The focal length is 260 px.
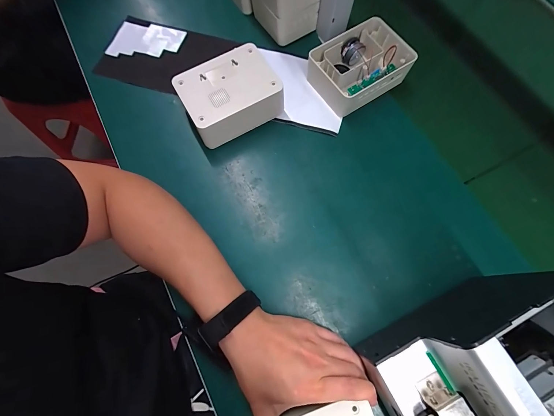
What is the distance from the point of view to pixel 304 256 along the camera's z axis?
0.364 m

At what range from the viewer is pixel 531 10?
1.633 ft

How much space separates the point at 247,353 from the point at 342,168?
27.8cm

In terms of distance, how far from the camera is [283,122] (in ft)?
1.389

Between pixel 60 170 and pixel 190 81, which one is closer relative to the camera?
pixel 60 170

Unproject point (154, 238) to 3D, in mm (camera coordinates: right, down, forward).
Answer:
(-132, 33, 285)

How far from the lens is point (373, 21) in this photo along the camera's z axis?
0.424 meters

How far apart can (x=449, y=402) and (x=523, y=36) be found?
0.666 meters

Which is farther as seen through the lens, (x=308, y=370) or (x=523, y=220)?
(x=523, y=220)

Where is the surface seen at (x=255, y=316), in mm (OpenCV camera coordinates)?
(-23, 116, 281)

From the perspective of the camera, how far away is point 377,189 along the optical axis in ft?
1.276

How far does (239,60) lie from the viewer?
393 millimetres

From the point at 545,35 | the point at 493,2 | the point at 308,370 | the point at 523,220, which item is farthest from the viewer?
the point at 493,2

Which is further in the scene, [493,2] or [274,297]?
[493,2]

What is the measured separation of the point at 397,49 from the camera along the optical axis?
0.411 meters

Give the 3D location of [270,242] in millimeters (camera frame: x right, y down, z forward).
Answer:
(-9, 48, 367)

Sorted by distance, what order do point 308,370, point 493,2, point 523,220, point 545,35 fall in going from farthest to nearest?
1. point 493,2
2. point 545,35
3. point 523,220
4. point 308,370

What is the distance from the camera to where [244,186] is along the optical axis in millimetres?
394

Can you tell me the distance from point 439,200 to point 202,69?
398mm

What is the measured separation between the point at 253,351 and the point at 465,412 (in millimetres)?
186

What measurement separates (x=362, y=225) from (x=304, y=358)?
7.61 inches

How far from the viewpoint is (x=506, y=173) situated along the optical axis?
407 mm

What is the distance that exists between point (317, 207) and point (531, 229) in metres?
0.311
